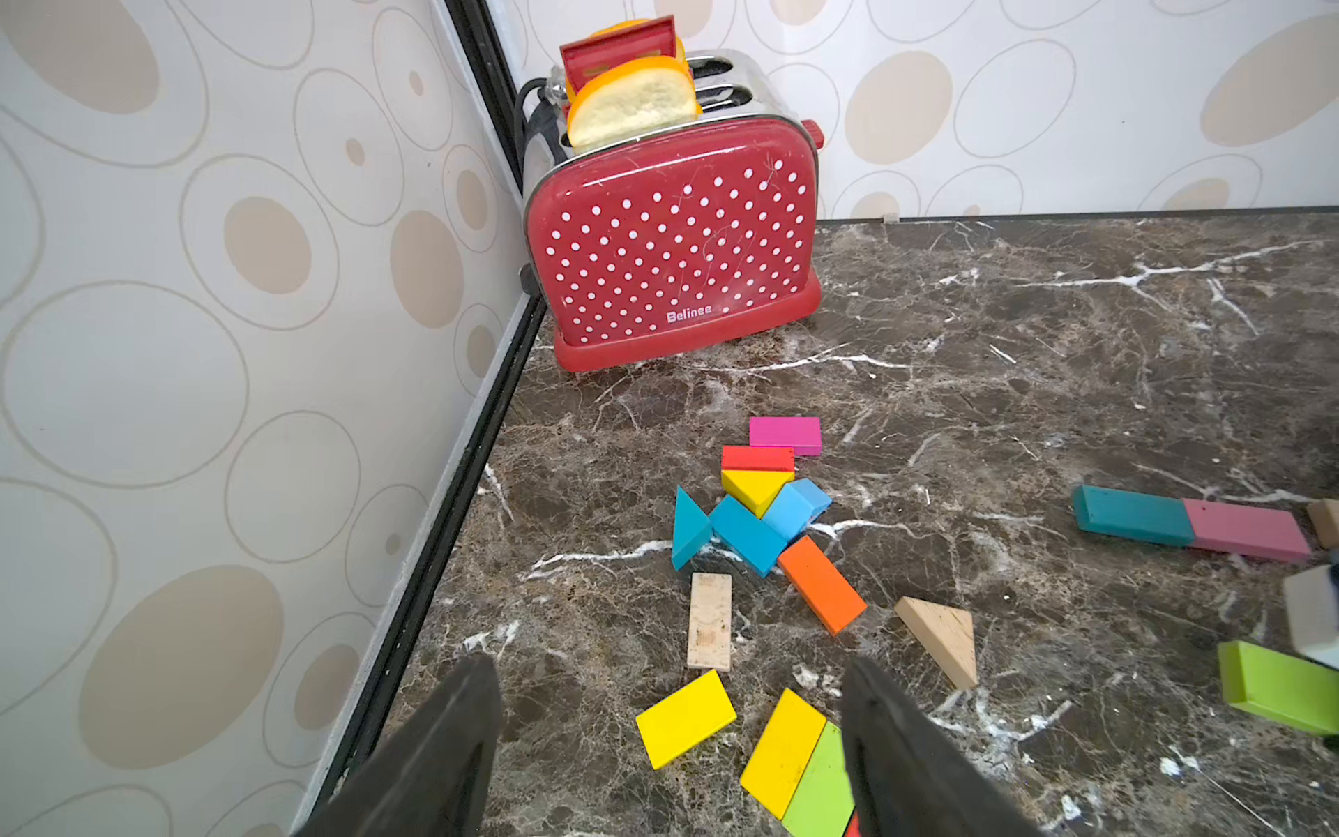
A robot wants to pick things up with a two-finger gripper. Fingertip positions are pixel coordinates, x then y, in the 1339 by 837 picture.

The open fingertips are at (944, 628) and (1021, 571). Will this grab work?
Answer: No

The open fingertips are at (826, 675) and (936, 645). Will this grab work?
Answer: No

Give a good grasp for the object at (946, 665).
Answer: [[882, 649], [991, 622]]

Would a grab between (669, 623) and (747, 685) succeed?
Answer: Yes

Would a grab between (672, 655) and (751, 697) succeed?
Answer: Yes

